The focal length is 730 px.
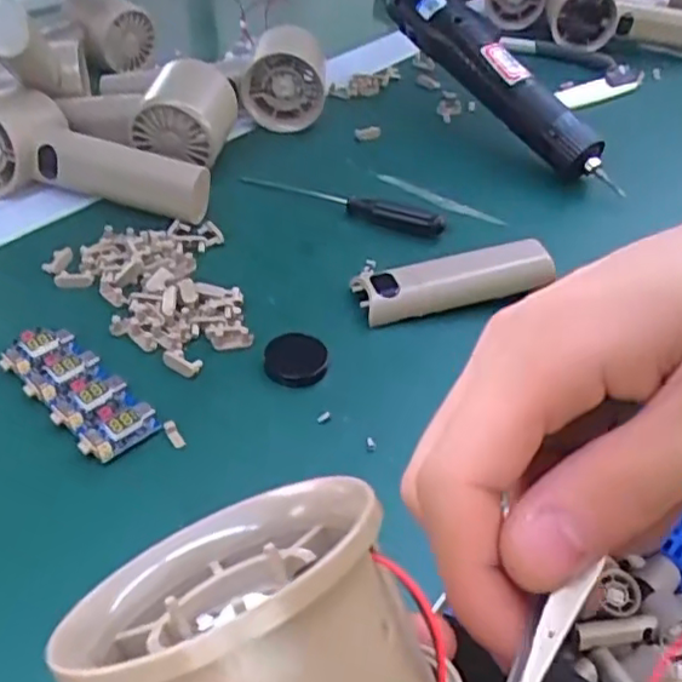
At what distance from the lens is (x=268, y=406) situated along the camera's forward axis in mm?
324

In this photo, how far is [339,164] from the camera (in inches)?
19.37

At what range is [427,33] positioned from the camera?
52.7 centimetres

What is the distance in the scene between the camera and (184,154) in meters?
0.45

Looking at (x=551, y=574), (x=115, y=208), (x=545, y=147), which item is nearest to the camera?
(x=551, y=574)

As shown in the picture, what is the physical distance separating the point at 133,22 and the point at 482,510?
1.770ft

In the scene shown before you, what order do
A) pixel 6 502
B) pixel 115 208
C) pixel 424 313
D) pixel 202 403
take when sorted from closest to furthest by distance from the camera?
pixel 6 502
pixel 202 403
pixel 424 313
pixel 115 208

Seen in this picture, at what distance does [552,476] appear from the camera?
0.15m

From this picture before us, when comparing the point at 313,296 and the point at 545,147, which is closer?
the point at 313,296

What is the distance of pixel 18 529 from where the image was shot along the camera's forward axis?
27.9 centimetres

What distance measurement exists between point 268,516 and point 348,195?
0.32 metres

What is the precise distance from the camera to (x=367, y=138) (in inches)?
20.23

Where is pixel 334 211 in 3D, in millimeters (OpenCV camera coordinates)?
(-4, -78, 440)

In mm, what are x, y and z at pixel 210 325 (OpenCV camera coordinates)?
(-64, -8, 353)

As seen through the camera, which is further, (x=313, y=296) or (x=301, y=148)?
(x=301, y=148)

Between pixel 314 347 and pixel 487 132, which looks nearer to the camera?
pixel 314 347

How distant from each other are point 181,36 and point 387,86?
667 mm

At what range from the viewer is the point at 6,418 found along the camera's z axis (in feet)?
1.00

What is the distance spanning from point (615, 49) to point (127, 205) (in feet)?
1.59

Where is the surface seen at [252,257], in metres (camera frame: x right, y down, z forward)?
(-0.048, -0.046, 0.397)

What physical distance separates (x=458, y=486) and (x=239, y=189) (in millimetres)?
337

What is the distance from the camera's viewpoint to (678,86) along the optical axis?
2.085ft

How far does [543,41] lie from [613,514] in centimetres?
61.3
